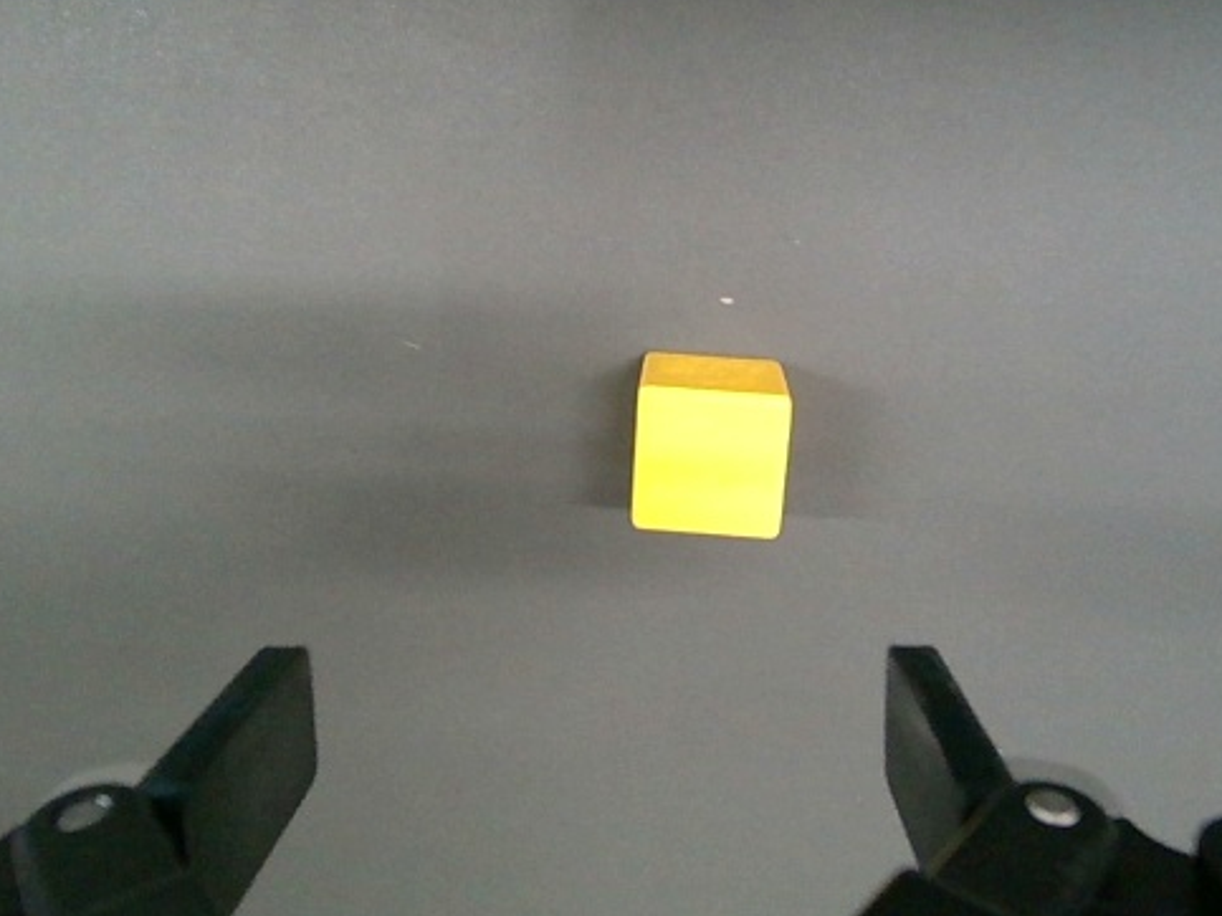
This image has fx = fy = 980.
Input: Set the gripper width for the yellow cube: how wide is it? Roughly is fine.
Output: About 5 cm
Input: Estimate how far from the lens the yellow cube is. Roughly is fine.
Output: About 32 cm
